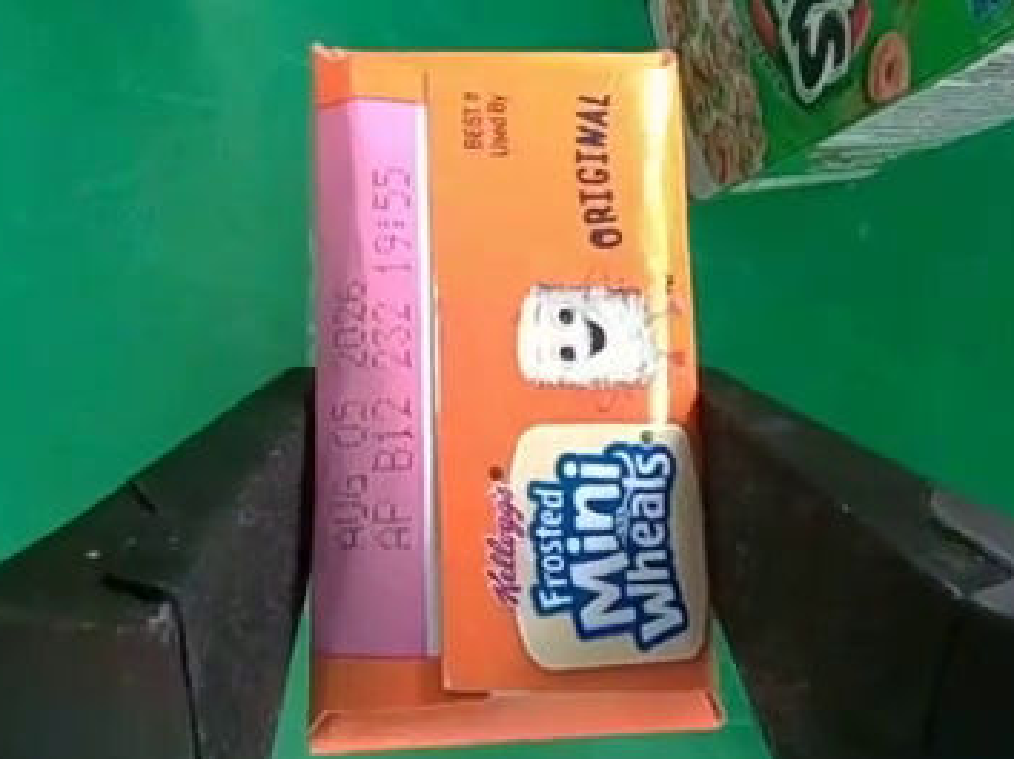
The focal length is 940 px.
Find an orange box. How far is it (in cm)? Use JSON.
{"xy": [511, 617], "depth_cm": 8.8}
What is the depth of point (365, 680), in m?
0.088
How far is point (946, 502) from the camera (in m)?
0.072
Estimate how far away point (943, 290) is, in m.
0.235
